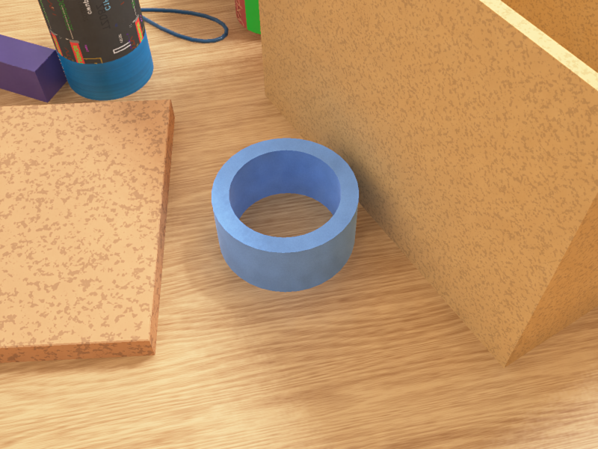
[request] Please give distance of the point at (415,448) from the point at (484,337). (in inches)
[reply] The segment joining the point at (415,448) and the point at (484,337) has a length of 3.4 inches.
[request] Checking: how far is the point at (77,13) from my camera right now? (in inches)
[reply] The point at (77,13) sits 20.3 inches from the camera.
[request] What's the z-distance of the point at (99,4) from the camera? (in inches)
[reply] The camera depth at the point at (99,4) is 20.3 inches.
[request] closer to camera: the point at (255,30) or the point at (588,305)?
[reply] Checking the point at (255,30) against the point at (588,305), the one with less depth is the point at (588,305).
[request] Identify the one closer to the camera: the point at (484,337) or the point at (312,217).
[reply] Of the point at (484,337) and the point at (312,217), the camera is closer to the point at (484,337).
